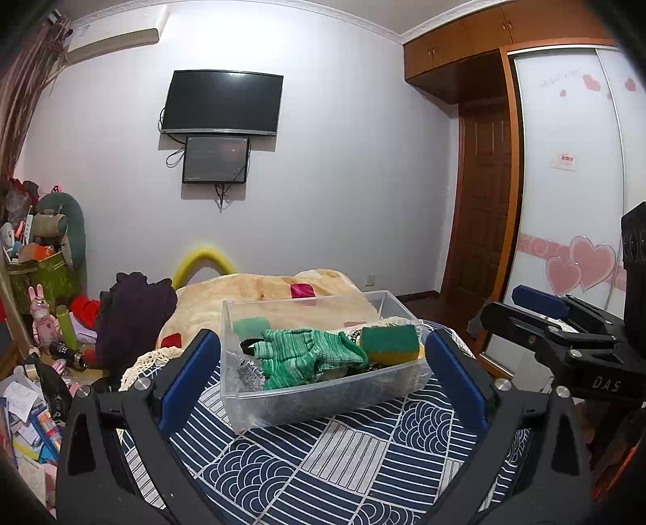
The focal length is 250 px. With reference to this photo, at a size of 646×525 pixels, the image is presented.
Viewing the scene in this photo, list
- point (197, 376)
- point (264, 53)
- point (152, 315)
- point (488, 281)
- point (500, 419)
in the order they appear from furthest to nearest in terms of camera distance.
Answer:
1. point (488, 281)
2. point (264, 53)
3. point (152, 315)
4. point (197, 376)
5. point (500, 419)

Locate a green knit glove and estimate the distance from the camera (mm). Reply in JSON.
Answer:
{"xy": [306, 355], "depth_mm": 224}

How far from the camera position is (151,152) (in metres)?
1.15

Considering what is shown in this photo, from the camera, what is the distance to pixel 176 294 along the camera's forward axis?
799 mm

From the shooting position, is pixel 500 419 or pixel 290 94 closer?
pixel 500 419

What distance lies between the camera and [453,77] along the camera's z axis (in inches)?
54.55

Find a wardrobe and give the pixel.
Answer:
(573,201)

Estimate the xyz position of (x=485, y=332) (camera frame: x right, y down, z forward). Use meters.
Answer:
(0.993, 0.436, 1.245)

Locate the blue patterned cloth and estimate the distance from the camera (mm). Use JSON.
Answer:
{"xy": [343, 464], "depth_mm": 192}

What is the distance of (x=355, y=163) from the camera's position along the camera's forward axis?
1.72m

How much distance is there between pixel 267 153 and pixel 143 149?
0.82 meters

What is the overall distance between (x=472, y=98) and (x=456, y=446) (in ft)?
8.56

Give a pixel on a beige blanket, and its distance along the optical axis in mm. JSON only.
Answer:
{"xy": [258, 291], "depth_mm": 806}

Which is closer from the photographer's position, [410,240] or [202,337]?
[202,337]

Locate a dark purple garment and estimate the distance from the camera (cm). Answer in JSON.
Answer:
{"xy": [133, 311], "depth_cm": 58.0}

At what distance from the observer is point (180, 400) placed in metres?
0.07

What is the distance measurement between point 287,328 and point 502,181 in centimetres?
213.9

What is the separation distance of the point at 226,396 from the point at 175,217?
1476 millimetres

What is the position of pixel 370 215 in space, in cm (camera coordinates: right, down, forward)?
(36.1, -35.5, 188.9)

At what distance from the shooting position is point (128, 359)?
0.49 metres

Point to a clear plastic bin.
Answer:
(323,404)

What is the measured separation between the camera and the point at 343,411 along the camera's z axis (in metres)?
0.25

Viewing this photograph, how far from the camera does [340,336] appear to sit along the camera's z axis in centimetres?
26.2
